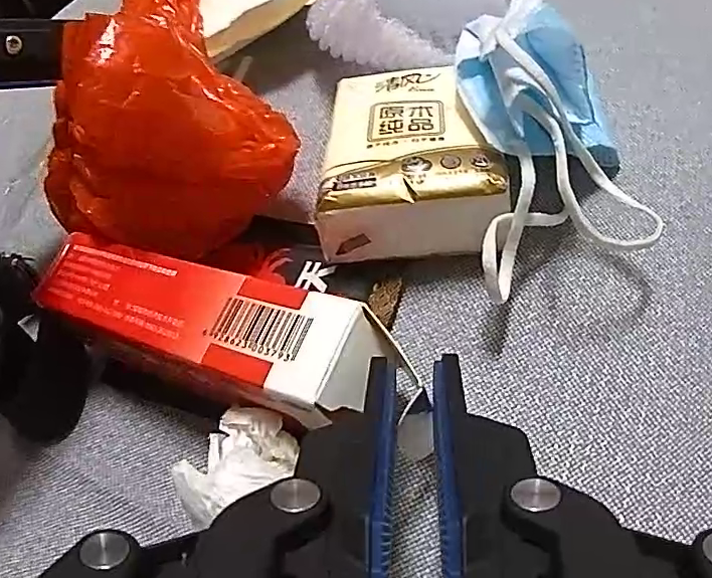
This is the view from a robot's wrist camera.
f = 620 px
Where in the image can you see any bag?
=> (x=162, y=131)
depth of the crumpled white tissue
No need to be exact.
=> 0.13 metres.
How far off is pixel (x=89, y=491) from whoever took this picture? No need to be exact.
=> 0.16 metres.
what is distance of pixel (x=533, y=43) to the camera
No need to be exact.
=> 0.15 metres.
